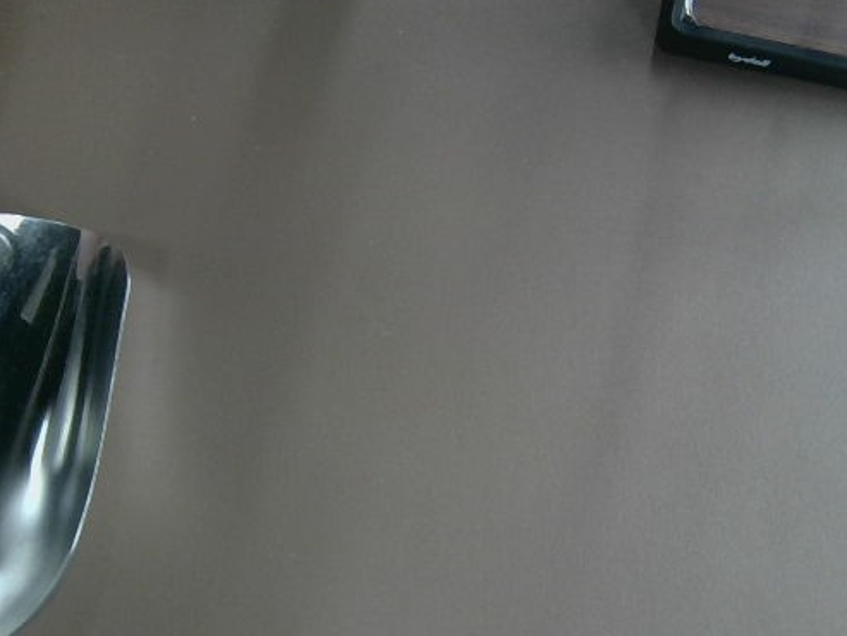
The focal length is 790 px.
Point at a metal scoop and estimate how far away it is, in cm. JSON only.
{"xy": [21, 296], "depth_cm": 26.5}
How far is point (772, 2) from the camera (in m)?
0.303
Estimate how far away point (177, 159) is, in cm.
28.8
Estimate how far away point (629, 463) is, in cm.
28.7
